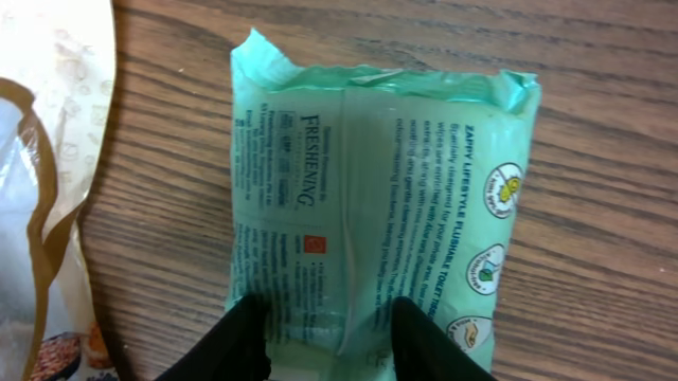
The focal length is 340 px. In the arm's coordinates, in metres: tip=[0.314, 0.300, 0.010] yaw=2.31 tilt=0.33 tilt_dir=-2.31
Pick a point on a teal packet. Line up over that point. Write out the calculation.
Teal packet: pixel (379, 152)
Where the gripper would land: (335, 314)
Error right in the picture ≈ 0.010 m
Error up in the picture ≈ 0.044 m
Picture right, in the arm's axes = (cos(yaw), sin(yaw)) = (cos(2.31), sin(2.31)) = (-0.674, 0.739)
Picture up, in the arm's axes = (-sin(yaw), cos(yaw)) = (-0.739, -0.674)
Move = error right × picture right + error up × picture up = 0.010 × (-0.674, 0.739) + 0.044 × (-0.739, -0.674) = (-0.039, -0.022) m
New position = tip + move = (0.314, 0.300) + (-0.039, -0.022) = (0.275, 0.278) m
Length of the move = √((-0.039)² + (-0.022)²) = 0.045 m
Already lined up (within 0.02 m)? 0.045 ≥ 0.02, so no
